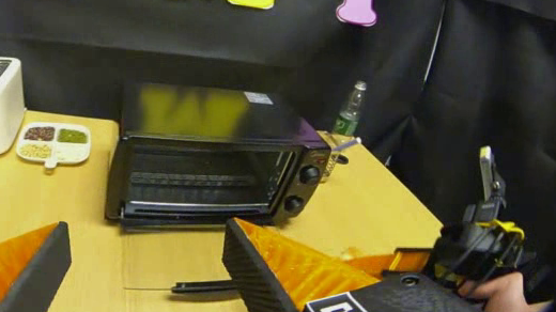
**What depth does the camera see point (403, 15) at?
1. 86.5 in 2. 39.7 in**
2.

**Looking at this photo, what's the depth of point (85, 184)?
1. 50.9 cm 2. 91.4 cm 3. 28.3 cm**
1.

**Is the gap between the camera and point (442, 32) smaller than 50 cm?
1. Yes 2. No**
2.

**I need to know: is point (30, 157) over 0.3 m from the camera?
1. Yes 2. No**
1.

